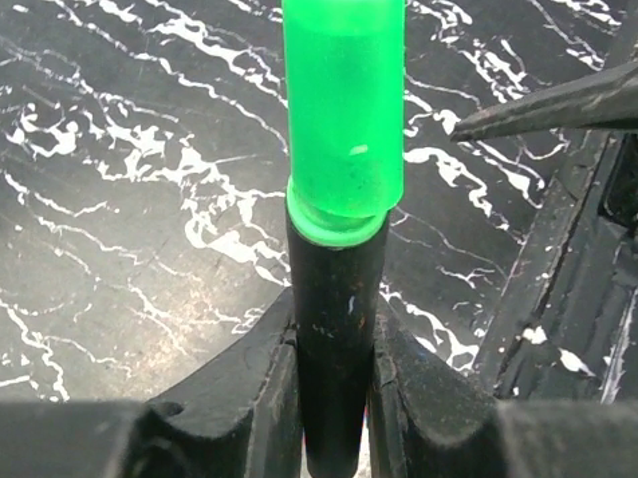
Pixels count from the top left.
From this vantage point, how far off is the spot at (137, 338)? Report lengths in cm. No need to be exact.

Approximately 36 cm

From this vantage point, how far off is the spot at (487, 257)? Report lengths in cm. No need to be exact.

Approximately 43 cm

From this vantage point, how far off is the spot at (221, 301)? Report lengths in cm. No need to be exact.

Approximately 38 cm

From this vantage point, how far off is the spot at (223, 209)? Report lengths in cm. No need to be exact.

Approximately 40 cm

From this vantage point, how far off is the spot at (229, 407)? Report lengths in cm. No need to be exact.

Approximately 8 cm

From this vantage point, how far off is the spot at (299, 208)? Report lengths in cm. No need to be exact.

Approximately 8 cm

